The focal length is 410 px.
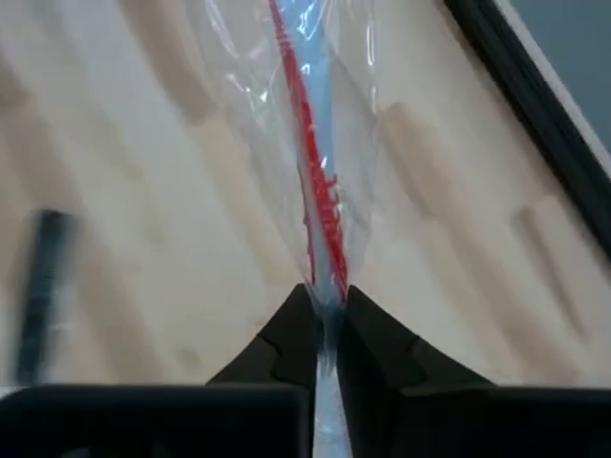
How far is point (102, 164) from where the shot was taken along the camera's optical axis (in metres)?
0.30

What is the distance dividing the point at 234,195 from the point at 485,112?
201 millimetres

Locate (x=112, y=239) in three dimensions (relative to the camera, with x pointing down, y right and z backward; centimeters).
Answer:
(0.8, -14.2, -29.8)

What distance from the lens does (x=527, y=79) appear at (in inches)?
12.30

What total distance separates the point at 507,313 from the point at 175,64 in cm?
31.1

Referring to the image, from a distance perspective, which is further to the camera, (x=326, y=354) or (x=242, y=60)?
(x=242, y=60)

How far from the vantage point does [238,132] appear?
0.31m

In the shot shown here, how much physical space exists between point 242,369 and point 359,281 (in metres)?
0.24

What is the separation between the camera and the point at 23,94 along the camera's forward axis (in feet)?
1.01

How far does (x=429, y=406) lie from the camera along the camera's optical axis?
5.0cm

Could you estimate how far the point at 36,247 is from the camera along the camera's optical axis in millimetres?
293

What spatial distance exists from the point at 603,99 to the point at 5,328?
0.47m

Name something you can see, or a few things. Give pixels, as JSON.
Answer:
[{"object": "clear-wrapped red toothbrush", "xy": [309, 166]}]

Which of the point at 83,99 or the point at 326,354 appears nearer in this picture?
the point at 326,354

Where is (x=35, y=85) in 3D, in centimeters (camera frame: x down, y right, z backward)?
(-11.1, -20.9, -30.9)

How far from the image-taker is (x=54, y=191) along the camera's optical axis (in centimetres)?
30.0

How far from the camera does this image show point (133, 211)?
0.30 metres

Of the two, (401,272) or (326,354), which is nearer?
(326,354)
